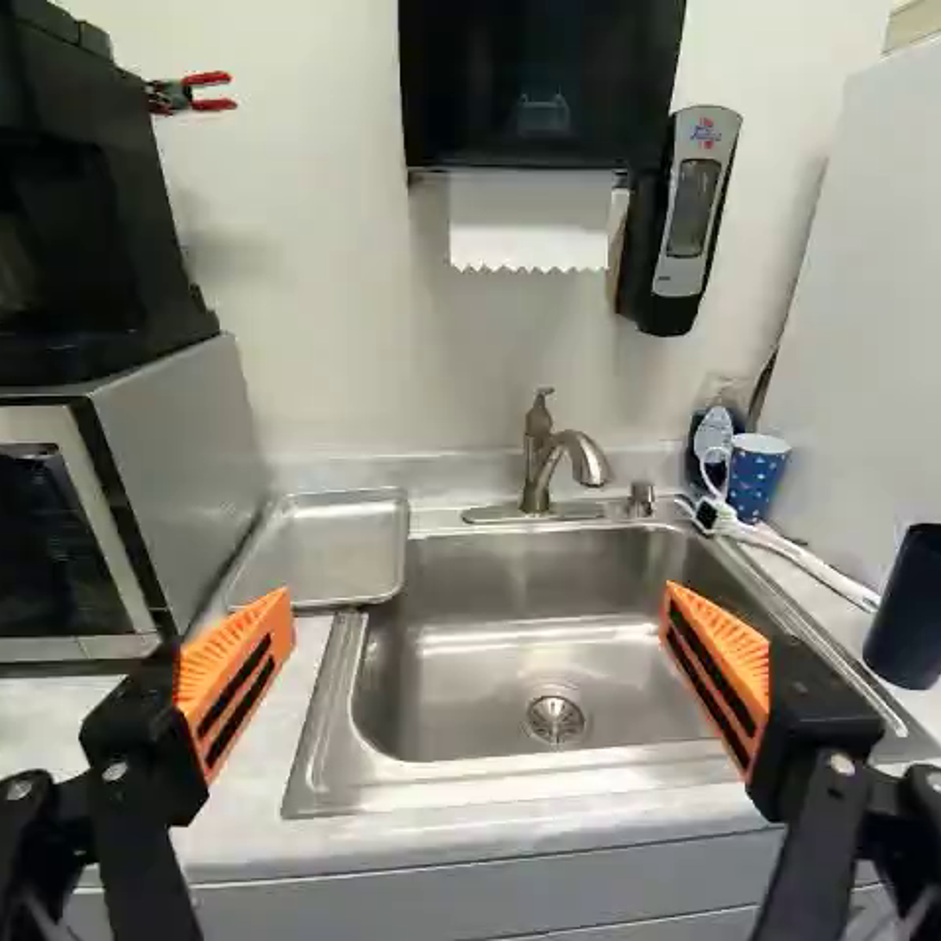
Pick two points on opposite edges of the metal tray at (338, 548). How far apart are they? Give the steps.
True size ≈ 24.5 cm
Endpoints: (241, 555), (403, 545)
Apparent size = √((403 − 241)² + (555 − 545)²) = 162 px
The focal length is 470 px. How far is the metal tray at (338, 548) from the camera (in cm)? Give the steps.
Depth = focal length × true size / apparent size = 470 × 24.5 / 162 = 71.1 cm
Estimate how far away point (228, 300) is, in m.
0.74
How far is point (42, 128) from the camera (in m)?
0.39
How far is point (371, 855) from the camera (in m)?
0.39
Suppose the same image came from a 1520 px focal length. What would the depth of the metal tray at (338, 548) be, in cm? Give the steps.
Depth = focal length × true size / apparent size = 1520 × 24.5 / 162 = 229.9 cm
